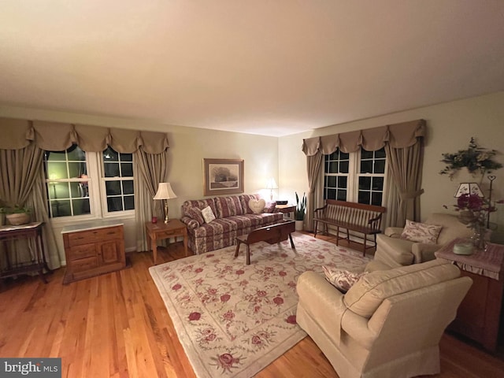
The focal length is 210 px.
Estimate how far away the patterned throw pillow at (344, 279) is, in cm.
171.5
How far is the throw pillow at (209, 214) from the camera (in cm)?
424.6
